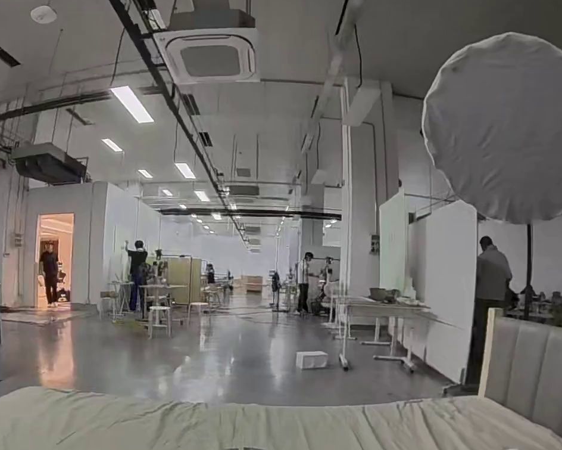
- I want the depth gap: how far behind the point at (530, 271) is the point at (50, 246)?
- about 4.90m
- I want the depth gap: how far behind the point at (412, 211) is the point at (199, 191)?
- about 3.27m
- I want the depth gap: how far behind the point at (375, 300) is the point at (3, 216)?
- about 1.66m
